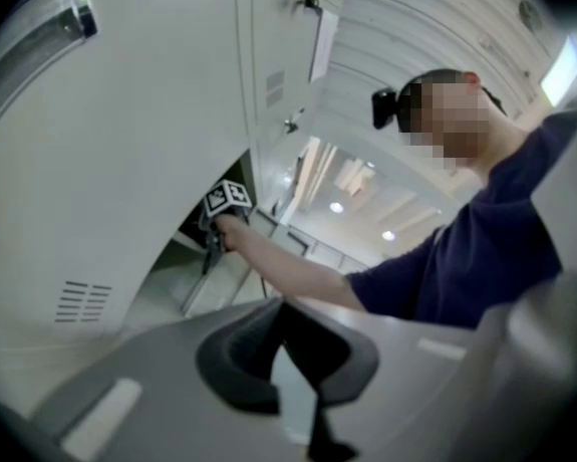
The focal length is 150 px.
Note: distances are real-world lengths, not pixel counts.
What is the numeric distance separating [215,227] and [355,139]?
1540mm

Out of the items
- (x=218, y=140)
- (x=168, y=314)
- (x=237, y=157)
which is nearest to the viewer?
(x=218, y=140)

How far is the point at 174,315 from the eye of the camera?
355 mm

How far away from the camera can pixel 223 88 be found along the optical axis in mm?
135

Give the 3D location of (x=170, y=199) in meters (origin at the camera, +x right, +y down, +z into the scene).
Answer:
(-0.153, -0.040, 0.162)

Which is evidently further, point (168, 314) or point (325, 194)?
point (325, 194)

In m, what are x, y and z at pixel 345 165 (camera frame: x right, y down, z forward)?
(1.691, -1.911, 4.066)

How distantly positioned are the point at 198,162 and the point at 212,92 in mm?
92

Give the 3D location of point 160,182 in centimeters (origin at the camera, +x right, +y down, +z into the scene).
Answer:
(-14.7, -5.5, 13.6)

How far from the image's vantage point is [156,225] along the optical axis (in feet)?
0.517

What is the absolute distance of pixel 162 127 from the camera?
10.2 centimetres

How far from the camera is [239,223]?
33.7 cm

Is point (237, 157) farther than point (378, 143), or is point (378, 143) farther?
point (378, 143)

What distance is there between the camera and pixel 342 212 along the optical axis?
18.758 feet

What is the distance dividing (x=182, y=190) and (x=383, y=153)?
1.670 m

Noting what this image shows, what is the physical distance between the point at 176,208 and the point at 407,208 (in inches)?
211.01

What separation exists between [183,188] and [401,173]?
5.959 ft

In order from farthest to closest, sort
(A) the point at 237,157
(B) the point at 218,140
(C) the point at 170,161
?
(A) the point at 237,157 > (B) the point at 218,140 > (C) the point at 170,161

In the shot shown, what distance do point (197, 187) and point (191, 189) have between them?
0.012 meters

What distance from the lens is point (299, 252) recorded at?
55.4 cm

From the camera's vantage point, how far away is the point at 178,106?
0.339ft

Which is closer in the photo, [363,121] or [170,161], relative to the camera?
[170,161]

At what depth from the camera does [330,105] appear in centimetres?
128.1
